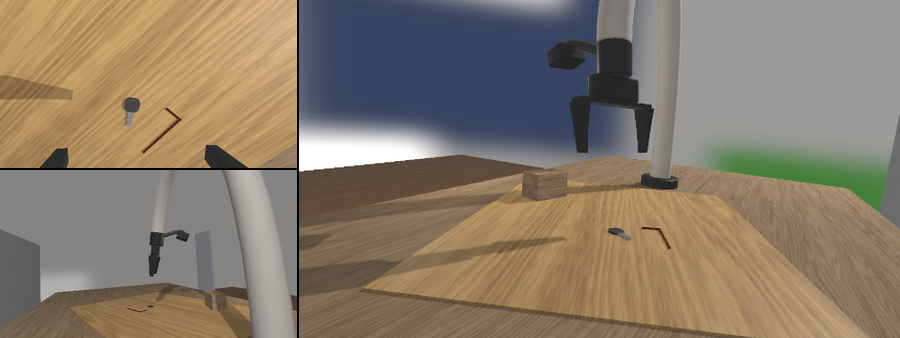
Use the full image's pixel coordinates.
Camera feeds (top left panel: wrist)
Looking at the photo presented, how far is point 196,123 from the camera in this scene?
11.10 inches

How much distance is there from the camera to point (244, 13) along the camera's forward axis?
0.233m

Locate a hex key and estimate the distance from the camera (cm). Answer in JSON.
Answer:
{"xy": [165, 131], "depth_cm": 27.8}

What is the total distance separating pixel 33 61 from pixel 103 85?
0.089 m

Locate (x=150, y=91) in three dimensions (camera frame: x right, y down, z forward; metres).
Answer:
(0.002, 0.010, 0.254)

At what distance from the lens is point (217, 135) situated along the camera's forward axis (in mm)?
294

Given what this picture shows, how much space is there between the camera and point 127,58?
233mm

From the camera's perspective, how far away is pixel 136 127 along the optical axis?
27.1 centimetres

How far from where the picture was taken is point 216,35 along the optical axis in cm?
23.8

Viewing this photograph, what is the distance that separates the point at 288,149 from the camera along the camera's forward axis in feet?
1.069

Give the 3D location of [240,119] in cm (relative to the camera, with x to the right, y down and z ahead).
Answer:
(12.8, 5.1, 28.9)

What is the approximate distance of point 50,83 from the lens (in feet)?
0.755
